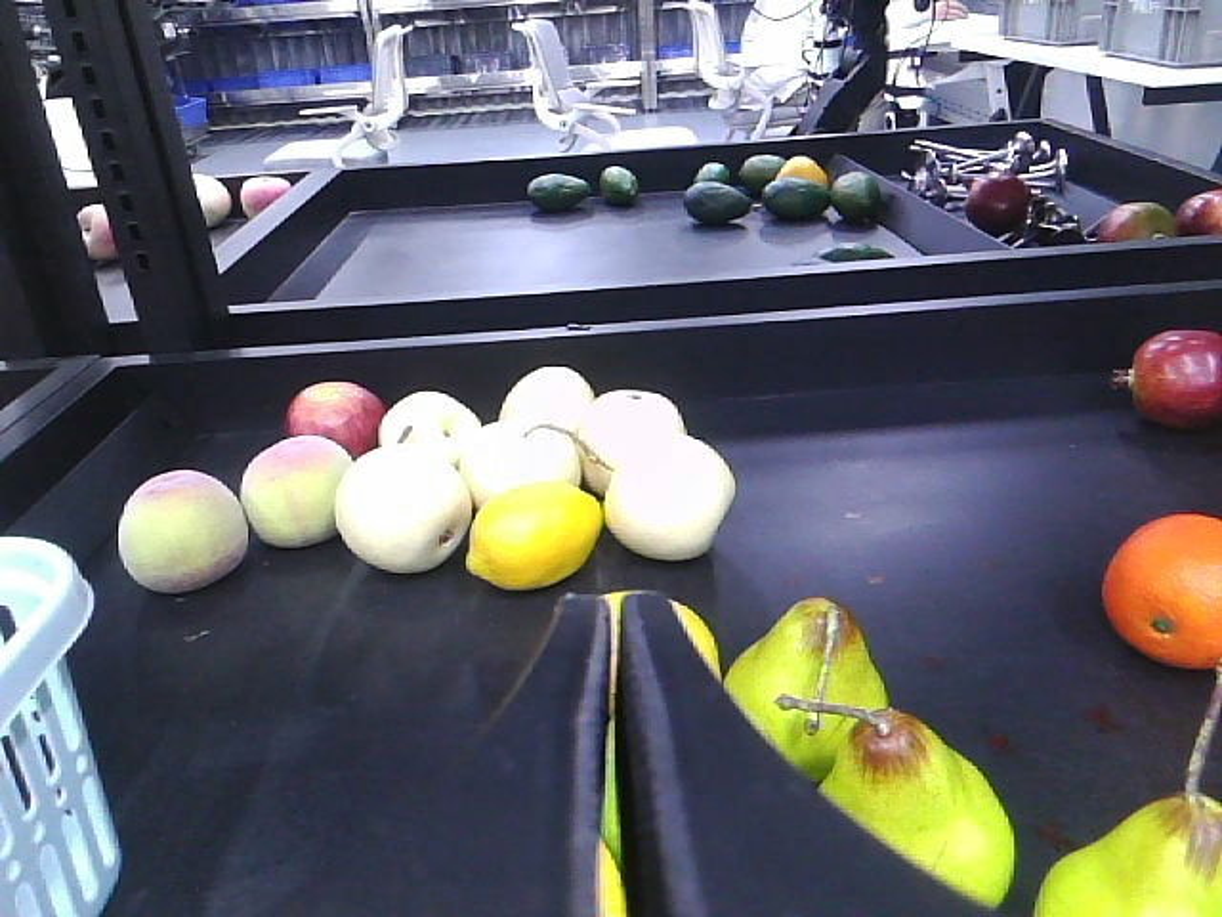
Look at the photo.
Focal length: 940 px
Q1. Not the length, the width: how wide is the lemon? Answer in cm. Answer in a sentence.
A1. For the lemon, the width is 8.3 cm.

Q2. Estimate how far from the lens the dark worktop is. Answer in cm. Answer in a sentence.
A2. From the lens, the dark worktop is about 65.2 cm away.

Q3. What distance separates the lemon from the camera? Answer in cm. Answer in a sentence.
A3. The lemon is at a depth of 57.7 cm.

